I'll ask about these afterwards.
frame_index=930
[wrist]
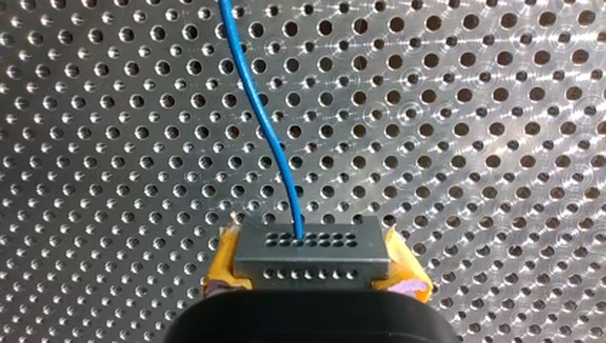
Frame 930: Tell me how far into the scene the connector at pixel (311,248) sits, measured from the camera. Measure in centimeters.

11.7 cm

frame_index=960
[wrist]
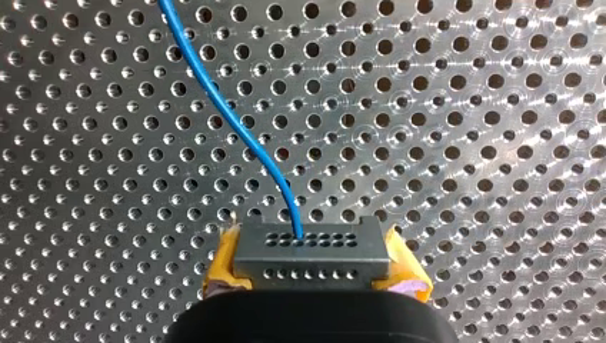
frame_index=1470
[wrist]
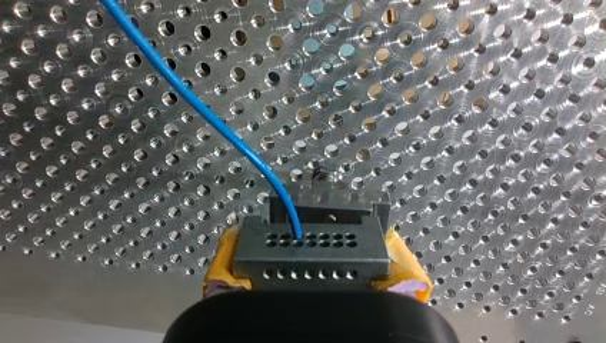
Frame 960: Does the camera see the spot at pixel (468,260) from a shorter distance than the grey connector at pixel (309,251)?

no

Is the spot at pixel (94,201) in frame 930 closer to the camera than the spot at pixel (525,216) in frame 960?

no

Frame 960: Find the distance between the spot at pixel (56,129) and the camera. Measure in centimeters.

27.4 cm

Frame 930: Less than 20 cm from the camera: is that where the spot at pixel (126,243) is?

no

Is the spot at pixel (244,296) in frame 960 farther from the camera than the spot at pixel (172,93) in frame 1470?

no

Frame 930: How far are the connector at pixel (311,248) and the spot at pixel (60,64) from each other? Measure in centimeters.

23.9 cm

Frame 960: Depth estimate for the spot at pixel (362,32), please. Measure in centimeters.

23.6 cm

